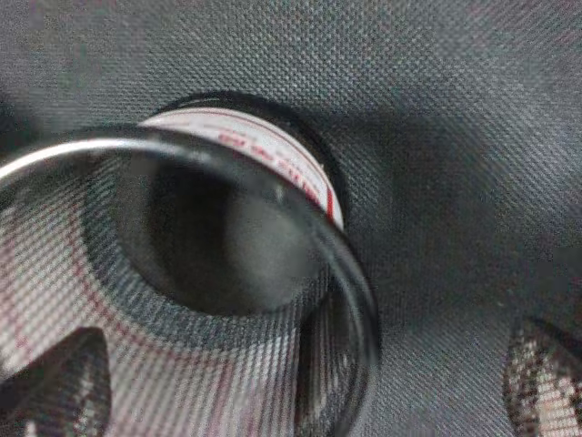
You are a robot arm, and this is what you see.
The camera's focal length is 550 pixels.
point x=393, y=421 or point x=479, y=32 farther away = point x=393, y=421
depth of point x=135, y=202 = 19.3 cm
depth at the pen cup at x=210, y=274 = 20.2 cm
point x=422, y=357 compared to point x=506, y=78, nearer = point x=506, y=78
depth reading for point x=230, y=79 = 17.9 cm
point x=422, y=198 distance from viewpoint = 19.0 cm
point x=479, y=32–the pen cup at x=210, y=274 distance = 12.1 cm
